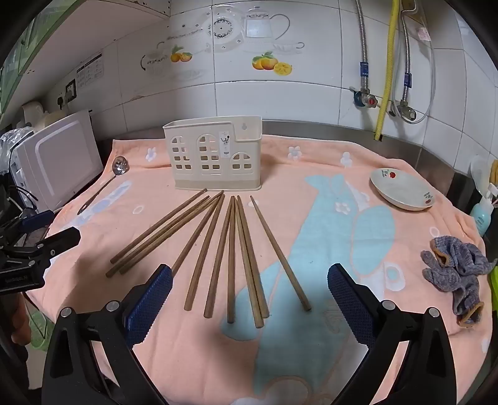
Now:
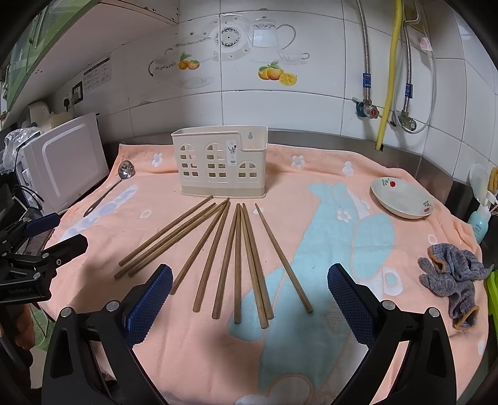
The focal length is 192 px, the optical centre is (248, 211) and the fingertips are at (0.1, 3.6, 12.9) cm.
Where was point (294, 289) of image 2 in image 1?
[291, 285]
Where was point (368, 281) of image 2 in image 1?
[368, 277]
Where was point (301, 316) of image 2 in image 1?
[299, 315]
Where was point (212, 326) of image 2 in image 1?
[204, 325]
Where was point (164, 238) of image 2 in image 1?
[156, 233]
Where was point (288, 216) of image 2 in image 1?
[284, 208]
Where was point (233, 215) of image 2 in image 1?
[227, 208]
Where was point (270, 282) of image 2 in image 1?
[265, 278]
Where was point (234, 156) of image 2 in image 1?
[228, 147]
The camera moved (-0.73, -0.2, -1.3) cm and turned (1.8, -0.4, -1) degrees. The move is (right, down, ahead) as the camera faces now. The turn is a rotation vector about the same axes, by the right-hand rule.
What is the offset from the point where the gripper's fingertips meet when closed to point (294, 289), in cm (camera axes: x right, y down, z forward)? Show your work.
Same point in image 1: (291, 285)
Lens distortion: small
With the camera's turn undone = (291, 285) rotated by (-1.8, 0.4, 1) degrees = (292, 293)
Parallax in y = 293 − 289 = 4 px, too small to triangulate
Depth by eye ≈ 22.7 cm
Right of the camera ≈ 5.9 cm
Down from the camera ≈ 9.9 cm
From the fingertips = (right, down, depth) − fingertips = (5.9, 9.9, 22.7) − (0.1, 3.6, 12.9) = (5.8, 6.3, 9.8) cm
If I closed now, would that point be between the fingertips? no
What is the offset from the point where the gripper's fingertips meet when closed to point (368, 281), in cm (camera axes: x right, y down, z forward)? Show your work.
Same point in image 1: (368, 277)
Lens distortion: too large to triangulate
Depth by eye ≈ 22.3 cm
Right of the camera ≈ 17.2 cm
Down from the camera ≈ 10.0 cm
From the fingertips = (right, down, depth) − fingertips = (17.2, 10.0, 22.3) − (0.1, 3.6, 12.9) = (17.1, 6.4, 9.4) cm
If I closed now, would that point be between the fingertips? no
